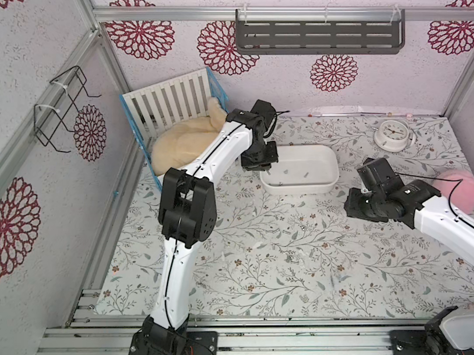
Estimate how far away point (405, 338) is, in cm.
76.8
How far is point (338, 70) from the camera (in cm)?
115.1
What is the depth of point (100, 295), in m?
0.842
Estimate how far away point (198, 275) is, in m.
0.864
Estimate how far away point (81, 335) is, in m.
0.787
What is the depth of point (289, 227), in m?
0.951
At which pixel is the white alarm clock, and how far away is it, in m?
(392, 135), 1.129 m
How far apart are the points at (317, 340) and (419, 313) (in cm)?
26.3
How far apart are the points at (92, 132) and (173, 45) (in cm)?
37.0
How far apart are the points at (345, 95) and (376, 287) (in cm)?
68.4
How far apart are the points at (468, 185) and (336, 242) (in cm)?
40.7
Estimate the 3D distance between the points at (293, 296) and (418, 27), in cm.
87.3
